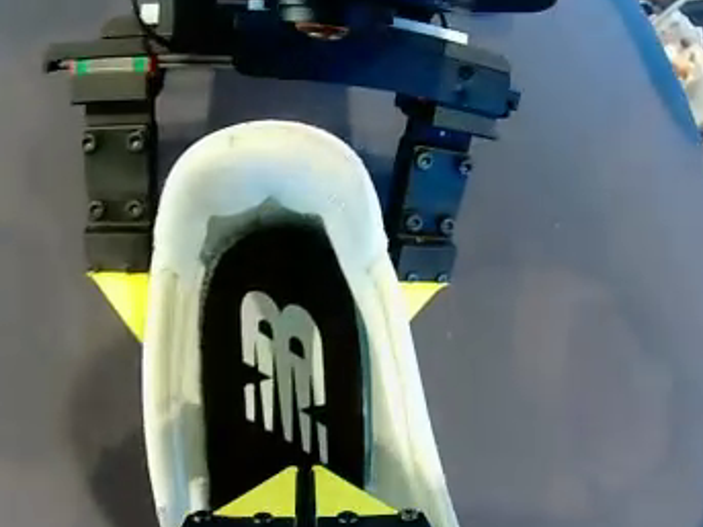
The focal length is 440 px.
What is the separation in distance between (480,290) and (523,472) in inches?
3.93

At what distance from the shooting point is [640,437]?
0.728 feet

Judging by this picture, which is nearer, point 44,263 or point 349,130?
point 44,263

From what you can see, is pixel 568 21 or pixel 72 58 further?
pixel 568 21

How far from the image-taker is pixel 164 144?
7.47 inches

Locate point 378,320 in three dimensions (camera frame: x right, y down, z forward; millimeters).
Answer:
(6, 14, 104)

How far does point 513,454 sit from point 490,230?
4.59 inches

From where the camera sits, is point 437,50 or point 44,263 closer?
point 437,50

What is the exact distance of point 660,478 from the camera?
22.2 centimetres

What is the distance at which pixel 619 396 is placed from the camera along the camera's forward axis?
0.730ft

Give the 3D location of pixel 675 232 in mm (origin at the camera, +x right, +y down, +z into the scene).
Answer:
(251, -30, 266)

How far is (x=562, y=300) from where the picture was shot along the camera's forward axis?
223 millimetres

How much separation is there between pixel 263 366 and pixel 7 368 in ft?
0.42

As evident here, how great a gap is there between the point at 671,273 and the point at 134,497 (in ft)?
1.18

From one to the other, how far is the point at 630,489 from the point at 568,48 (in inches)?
12.43

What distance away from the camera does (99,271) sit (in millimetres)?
114

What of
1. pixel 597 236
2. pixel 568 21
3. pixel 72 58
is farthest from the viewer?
pixel 568 21

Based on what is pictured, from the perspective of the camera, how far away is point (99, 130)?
10.0 cm

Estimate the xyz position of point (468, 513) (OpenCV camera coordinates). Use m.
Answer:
(0.062, 0.123, 0.186)

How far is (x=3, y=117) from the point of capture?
0.17 meters

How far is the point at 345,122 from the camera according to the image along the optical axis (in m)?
0.21

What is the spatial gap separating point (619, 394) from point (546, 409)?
2.52 inches

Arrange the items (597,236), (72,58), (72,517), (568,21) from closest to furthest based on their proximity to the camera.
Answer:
1. (72,58)
2. (72,517)
3. (597,236)
4. (568,21)
